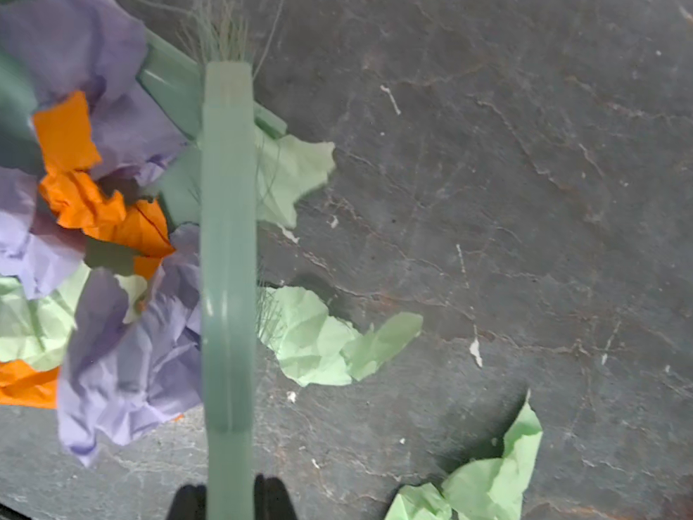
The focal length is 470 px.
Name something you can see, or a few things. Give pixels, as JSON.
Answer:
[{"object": "brush", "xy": [227, 254]}]

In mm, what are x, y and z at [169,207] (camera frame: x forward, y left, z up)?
(189, 76, 21)

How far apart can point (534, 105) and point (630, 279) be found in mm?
116

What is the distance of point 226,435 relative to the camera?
83 mm

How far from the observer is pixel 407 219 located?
24.3 cm

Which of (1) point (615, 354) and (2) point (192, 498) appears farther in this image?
(1) point (615, 354)

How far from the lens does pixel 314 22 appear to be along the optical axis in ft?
0.662

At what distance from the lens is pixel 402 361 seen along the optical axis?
26.2cm

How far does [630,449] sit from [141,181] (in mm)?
330

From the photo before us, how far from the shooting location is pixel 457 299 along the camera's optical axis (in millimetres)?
267

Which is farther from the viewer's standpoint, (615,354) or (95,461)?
(615,354)

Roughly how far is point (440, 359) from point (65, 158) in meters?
0.208

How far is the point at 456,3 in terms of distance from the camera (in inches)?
8.96

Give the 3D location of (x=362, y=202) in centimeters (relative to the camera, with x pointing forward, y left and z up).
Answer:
(23.1, -0.5, 2.6)

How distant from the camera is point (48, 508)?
20.0 cm

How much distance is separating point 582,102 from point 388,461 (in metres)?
0.199

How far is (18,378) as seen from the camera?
0.153m

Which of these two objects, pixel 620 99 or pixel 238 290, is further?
pixel 620 99
